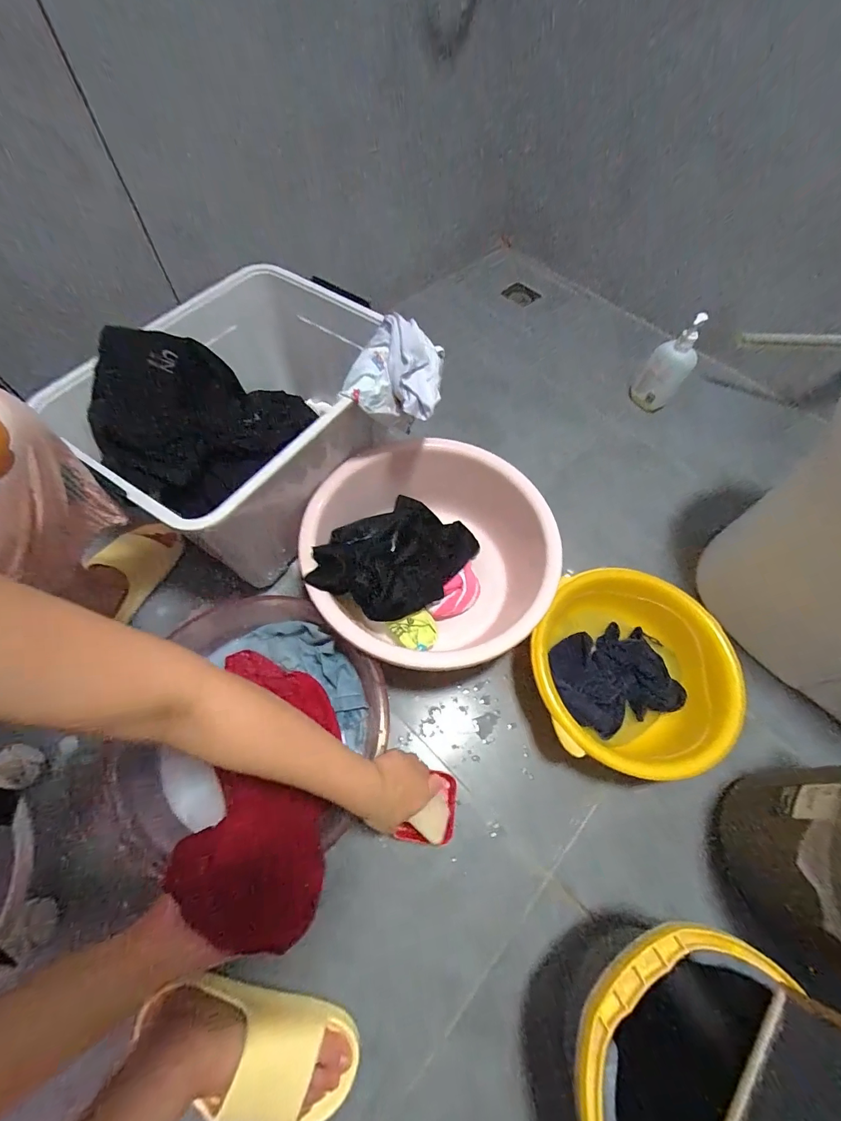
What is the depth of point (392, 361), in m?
0.550
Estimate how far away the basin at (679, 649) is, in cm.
63.1
